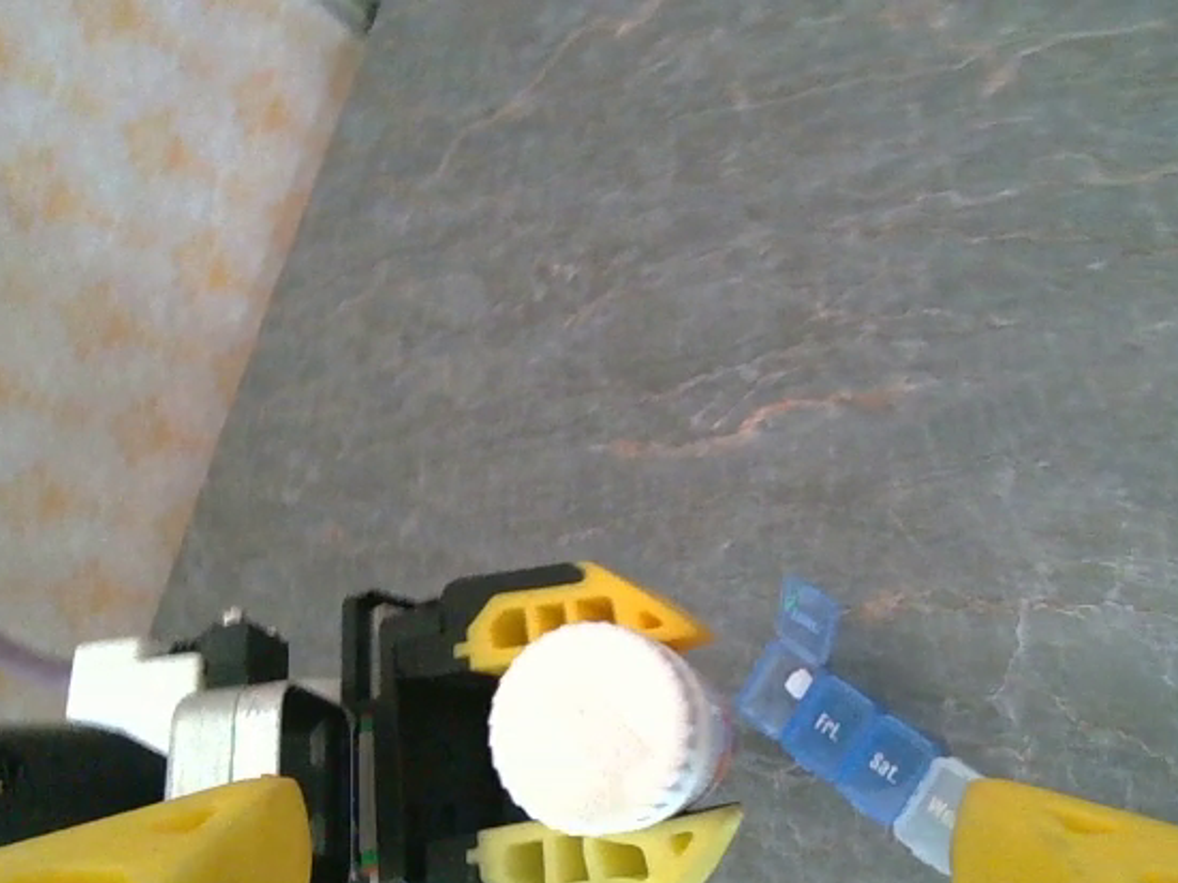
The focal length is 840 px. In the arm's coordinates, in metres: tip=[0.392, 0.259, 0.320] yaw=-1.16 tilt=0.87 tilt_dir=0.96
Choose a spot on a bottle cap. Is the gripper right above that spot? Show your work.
Bottle cap: at (601, 734)
Where the gripper would land: (1015, 749)
Offset right in the picture ≈ -0.040 m
Offset up in the picture ≈ 0.009 m
Picture right, in the arm's axes = (cos(yaw), sin(yaw)) = (cos(-1.16), sin(-1.16)) = (0.399, -0.917)
Picture up, in the arm's axes = (-sin(yaw), cos(yaw)) = (0.917, 0.399)
Move = offset right × picture right + offset up × picture up = -0.040 × (0.399, -0.917) + 0.009 × (0.917, 0.399) = (-0.008, 0.040) m
Goal = tip + move = (0.392, 0.259) + (-0.008, 0.040) = (0.384, 0.299) m
Length of the move = √((-0.008)² + 0.040²) = 0.041 m
Lined up (within 0.02 m)? 0.041 ≥ 0.02, so no
